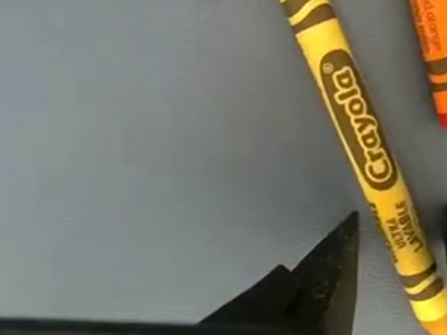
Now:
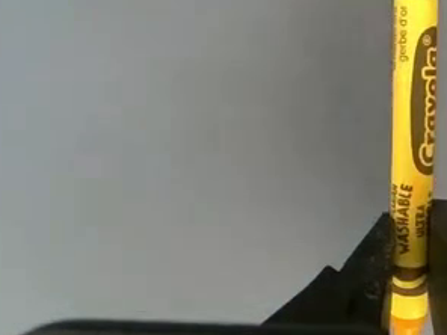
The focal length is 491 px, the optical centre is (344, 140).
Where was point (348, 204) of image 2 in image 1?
hidden
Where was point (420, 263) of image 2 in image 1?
on the gripper
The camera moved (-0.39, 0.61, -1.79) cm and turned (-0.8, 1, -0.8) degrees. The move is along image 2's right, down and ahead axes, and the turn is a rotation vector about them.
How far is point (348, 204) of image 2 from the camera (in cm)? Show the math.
Same point in image 1: hidden, so can't triangulate
Depth ≈ 11.9 cm
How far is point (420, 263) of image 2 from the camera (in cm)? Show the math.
Same point in image 1: it moves with the camera, so can't triangulate
Depth ≈ 9.0 cm
